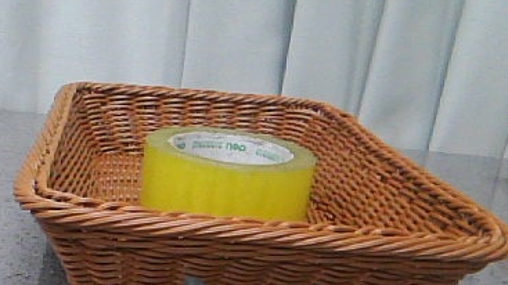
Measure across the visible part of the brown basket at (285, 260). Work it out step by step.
True size ≈ 23.9 cm
Edge pixels: (15, 198), (495, 214)
Apparent size = √((495 − 15)² + (214 − 198)²) = 480 px
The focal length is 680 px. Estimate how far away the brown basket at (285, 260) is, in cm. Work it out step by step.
Depth = focal length × true size ÷ apparent size = 680 × 23.9 ÷ 480 = 33.9 cm
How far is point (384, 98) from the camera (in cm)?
79.4
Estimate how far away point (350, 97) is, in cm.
78.8
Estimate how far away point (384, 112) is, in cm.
80.0
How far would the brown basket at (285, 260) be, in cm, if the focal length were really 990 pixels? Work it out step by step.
Depth = focal length × true size ÷ apparent size = 990 × 23.9 ÷ 480 = 49.3 cm
